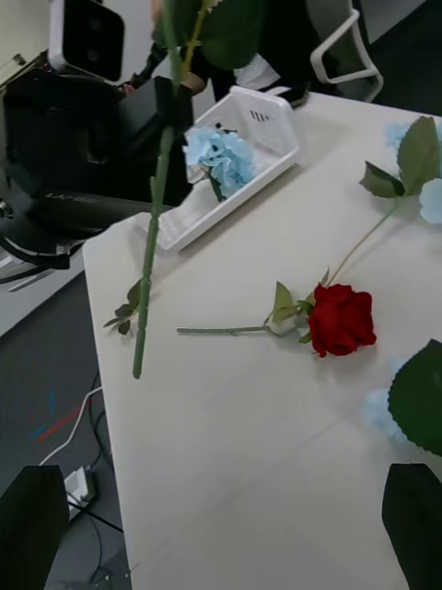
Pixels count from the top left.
Work out how far the spot at (199, 254) is from the camera's viewpoint. Use mm. Just the number. 708
Please report the distance between the lens and the spot at (356, 477). Use mm. Just the number. 344
The spot at (345, 314) and the spot at (47, 359): which of them is farther from the lens? spot at (47, 359)
What distance separates the spot at (341, 520) from the camera (mm)? Just the number. 330
How far off is the spot at (203, 184) from whoever took this picture (mm)? Just the number. 862
Report the depth value at the spot at (285, 383). Use mm. Just the number. 443
I'm wondering how far the spot at (199, 254) is from the spot at (356, 477). Use mm. Just the number. 475
